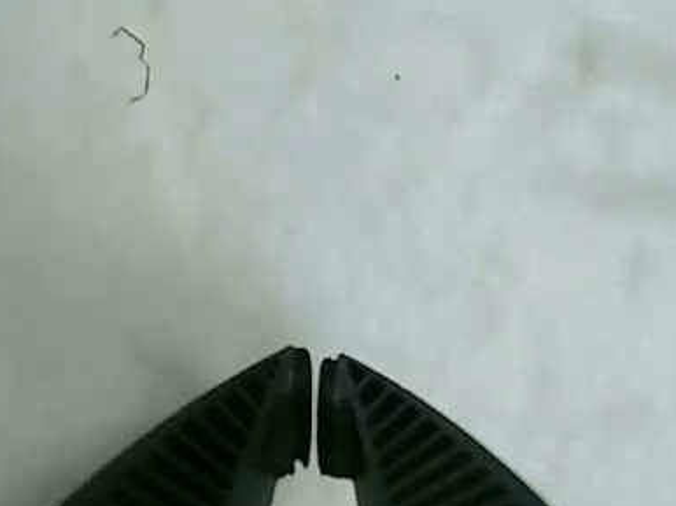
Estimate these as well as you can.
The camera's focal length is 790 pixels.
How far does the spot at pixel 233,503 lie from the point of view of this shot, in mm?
98 mm.
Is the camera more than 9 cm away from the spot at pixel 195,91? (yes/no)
Yes.
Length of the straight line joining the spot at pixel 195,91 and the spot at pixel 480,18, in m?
0.055 m.
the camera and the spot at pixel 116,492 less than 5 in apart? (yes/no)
Yes.
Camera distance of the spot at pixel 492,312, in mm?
146 mm.
